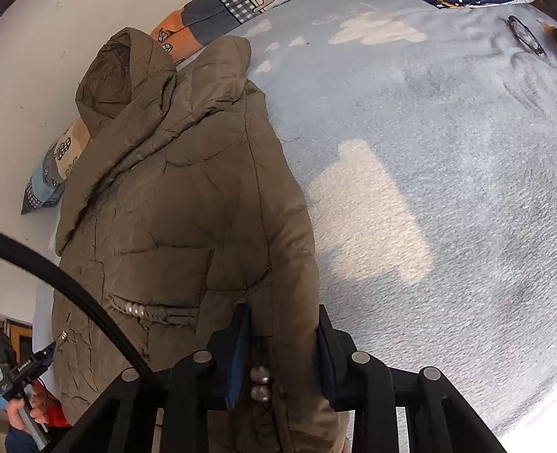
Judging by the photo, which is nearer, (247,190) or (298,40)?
(247,190)

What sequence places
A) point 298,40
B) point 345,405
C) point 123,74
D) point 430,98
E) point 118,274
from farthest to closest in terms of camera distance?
point 123,74
point 298,40
point 118,274
point 430,98
point 345,405

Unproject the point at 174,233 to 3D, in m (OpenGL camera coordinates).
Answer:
(-0.075, -0.004, -0.162)

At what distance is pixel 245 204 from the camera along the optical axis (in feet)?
0.445

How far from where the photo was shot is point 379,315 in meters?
0.112

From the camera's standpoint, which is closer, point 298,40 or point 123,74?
point 298,40

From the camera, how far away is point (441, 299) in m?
0.100

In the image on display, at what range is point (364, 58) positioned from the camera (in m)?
0.198

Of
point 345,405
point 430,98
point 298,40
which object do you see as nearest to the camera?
point 345,405

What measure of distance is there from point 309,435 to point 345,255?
9.5 cm

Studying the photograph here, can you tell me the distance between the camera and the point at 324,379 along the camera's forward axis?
0.242 feet

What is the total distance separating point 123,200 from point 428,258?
281 mm

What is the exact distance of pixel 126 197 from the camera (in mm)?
224

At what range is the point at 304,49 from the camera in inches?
10.25

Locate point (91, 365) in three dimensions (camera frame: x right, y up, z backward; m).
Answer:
(-0.200, -0.141, -0.165)

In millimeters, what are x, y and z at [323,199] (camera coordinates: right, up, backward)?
(28, 17, -152)

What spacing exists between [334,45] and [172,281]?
0.314 meters

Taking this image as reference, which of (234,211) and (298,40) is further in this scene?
(298,40)

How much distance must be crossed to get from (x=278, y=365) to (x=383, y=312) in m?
0.062

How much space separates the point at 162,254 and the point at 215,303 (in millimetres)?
67

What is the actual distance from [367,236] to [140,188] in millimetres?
211

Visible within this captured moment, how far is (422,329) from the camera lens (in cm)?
10.0

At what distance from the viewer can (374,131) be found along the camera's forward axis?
154mm
